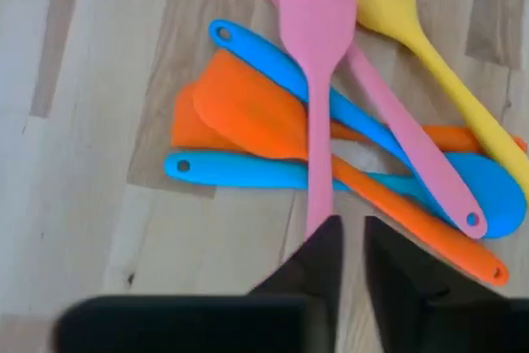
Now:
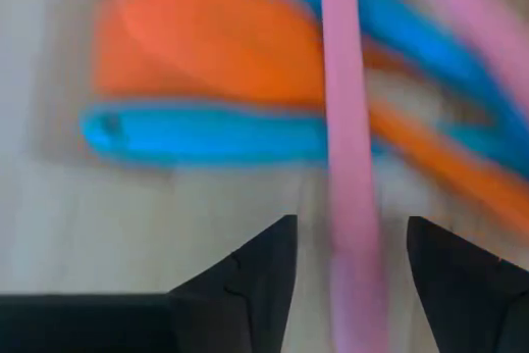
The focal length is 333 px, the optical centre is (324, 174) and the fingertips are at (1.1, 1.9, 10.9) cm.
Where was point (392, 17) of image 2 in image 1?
[349, 106]
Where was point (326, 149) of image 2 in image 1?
[307, 184]
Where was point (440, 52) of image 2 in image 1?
[374, 133]
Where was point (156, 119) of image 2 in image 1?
[208, 162]
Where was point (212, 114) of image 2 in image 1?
[241, 160]
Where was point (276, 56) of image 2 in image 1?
[280, 127]
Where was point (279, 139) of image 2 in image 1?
[279, 177]
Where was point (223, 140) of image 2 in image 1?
[247, 176]
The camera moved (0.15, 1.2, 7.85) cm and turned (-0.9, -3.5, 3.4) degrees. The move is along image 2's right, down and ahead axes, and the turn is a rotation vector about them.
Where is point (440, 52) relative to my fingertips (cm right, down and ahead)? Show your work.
Match in image 1: (374, 133)
Lens distortion: small
With the camera's turn undone = (374, 133) rotated by (0.9, 3.5, -3.4) degrees = (392, 124)
Parallax in y = 124 - 52 = 72 px
Pixels from centre = 124 - 174 = -50 px
Depth = (focal length · move down - pixels from centre · move ahead) / parallax = (333 · 1.2 - (-50) · 7.85) / 72 = (399.6 - (-392.5)) / 72 = 792.1 / 72 = 11.0 cm
Right of the camera = (x - centre x) · depth / focal length = (440 - 324) · 11.0 / 333 = 3.8 cm
Down from the camera = (y - centre y) · depth / focal length = (52 - 174) · 11.0 / 333 = -4.0 cm
Offset = (right, down, depth) - fingertips = (3.8, -4.0, 11.0) - (1.1, 1.9, 10.9) = (2.7, -5.9, 0.1) cm
Between the fingers? no
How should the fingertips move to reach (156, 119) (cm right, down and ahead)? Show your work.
Match in image 1: (208, 162)
Lens distortion: small
With the camera's turn undone = (208, 162) rotated by (0.9, 3.5, -3.4) degrees = (230, 163)
Parallax in x = 230 - 156 = 74 px
Pixels from centre = 230 - 324 = -94 px
Depth = (focal length · move right - pixels from centre · move ahead) / parallax = (333 · 0.15 - (-94) · 7.85) / 74 = (49.95 - (-737.9)) / 74 = 787.85 / 74 = 10.6 cm
Right of the camera = (x - centre x) · depth / focal length = (156 - 324) · 10.6 / 333 = -5.3 cm
Down from the camera = (y - centre y) · depth / focal length = (119 - 174) · 10.6 / 333 = -1.8 cm
Offset = (right, down, depth) - fingertips = (-5.3, -1.8, 10.6) - (1.1, 1.9, 10.9) = (-6.4, -3.7, -0.3) cm
Between the fingers? no
